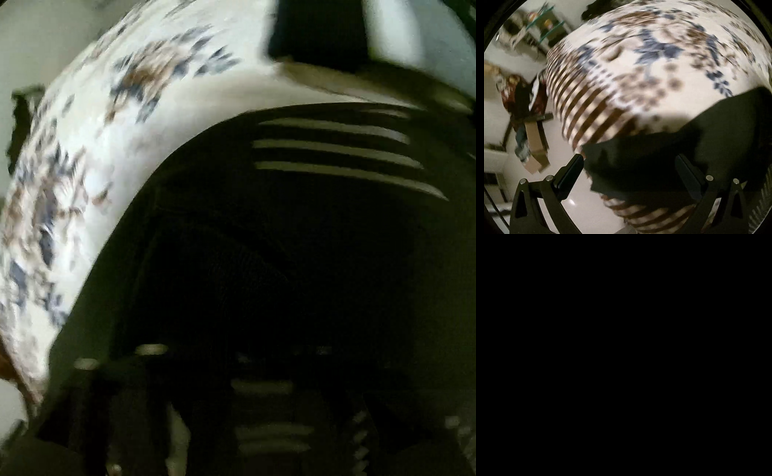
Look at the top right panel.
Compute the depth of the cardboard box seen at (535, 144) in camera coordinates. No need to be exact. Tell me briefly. The cardboard box seen at (535, 144) has a depth from the camera of 69 centimetres.
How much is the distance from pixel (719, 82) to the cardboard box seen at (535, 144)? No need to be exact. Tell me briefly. distance from pixel (719, 82) to the cardboard box seen at (535, 144) is roughly 117 centimetres
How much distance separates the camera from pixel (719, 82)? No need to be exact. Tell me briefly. Pixel (719, 82) lies at roughly 17 centimetres from the camera.
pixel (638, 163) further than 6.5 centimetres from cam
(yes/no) yes
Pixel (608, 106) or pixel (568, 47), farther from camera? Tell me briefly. Measured from the camera, the farther of pixel (608, 106) and pixel (568, 47) is pixel (568, 47).
